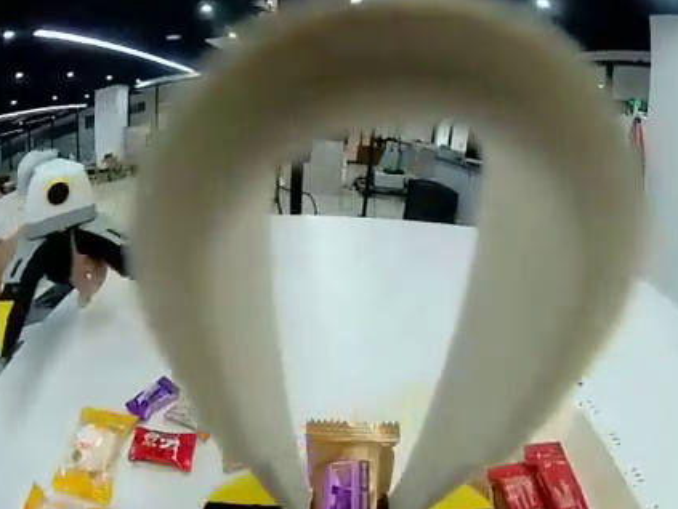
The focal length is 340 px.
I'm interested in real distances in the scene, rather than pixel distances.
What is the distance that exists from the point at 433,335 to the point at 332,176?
386.4 cm

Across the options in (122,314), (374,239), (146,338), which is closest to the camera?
(146,338)

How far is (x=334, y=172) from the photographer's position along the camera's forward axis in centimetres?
408.7

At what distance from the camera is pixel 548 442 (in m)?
0.18

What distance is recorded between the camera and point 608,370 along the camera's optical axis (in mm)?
277

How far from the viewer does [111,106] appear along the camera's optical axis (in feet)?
14.92

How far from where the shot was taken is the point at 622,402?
22.8 centimetres

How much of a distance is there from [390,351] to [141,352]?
23.0 centimetres

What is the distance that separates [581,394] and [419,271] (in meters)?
0.27

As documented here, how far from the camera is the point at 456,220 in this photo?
8.197 ft

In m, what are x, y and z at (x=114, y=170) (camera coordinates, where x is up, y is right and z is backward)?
(1.687, -3.905, -4.929)

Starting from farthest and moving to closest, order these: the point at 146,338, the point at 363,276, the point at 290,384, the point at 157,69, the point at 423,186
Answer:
the point at 157,69 → the point at 423,186 → the point at 363,276 → the point at 146,338 → the point at 290,384

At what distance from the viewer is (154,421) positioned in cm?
19.3

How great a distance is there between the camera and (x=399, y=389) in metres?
0.25

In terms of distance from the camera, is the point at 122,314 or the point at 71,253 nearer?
the point at 71,253

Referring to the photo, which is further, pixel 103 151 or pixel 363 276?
pixel 103 151

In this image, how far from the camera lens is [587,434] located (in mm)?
165

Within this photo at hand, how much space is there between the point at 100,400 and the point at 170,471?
0.10 meters

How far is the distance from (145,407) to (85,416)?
0.161ft

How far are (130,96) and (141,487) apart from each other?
636.9 centimetres

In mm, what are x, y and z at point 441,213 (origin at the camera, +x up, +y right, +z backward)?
(335, 786, -2538)

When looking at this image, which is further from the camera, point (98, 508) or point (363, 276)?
point (363, 276)

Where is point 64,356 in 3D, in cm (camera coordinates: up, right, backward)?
(-8.4, -27.3, -24.3)
